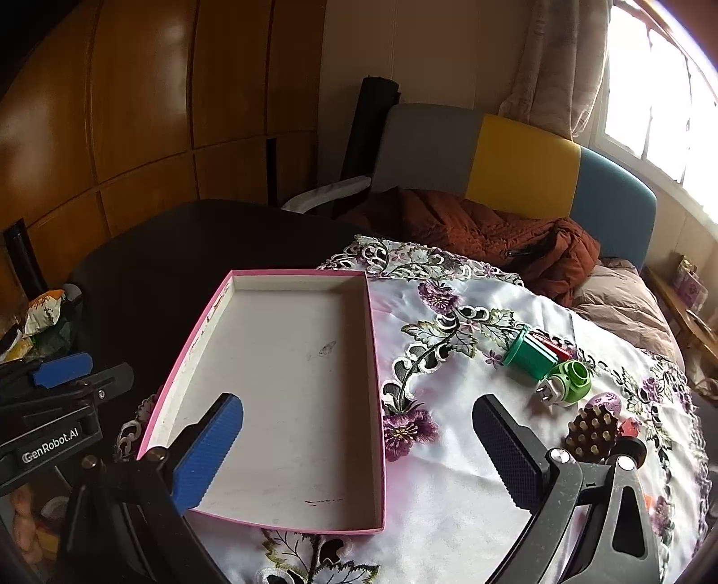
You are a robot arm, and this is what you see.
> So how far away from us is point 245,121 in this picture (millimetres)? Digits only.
877
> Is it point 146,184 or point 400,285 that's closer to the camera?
point 400,285
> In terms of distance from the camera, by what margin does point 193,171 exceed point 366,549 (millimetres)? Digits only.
657
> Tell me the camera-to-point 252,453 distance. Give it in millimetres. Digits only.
192
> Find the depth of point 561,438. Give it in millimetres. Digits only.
212
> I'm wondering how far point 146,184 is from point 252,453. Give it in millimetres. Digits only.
948
